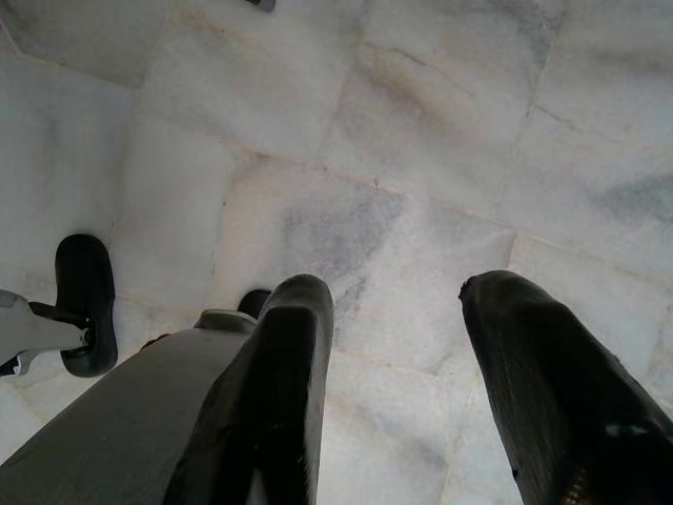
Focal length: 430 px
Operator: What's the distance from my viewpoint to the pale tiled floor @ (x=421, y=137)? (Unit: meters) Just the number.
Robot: 0.646
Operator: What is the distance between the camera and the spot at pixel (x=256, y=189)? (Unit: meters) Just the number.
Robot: 0.626
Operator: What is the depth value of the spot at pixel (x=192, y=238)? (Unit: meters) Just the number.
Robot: 0.620
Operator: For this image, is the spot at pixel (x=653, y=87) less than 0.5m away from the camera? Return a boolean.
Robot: False
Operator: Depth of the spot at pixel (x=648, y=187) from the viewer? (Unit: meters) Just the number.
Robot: 0.681
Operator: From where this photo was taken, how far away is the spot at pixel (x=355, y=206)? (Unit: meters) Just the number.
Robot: 0.638
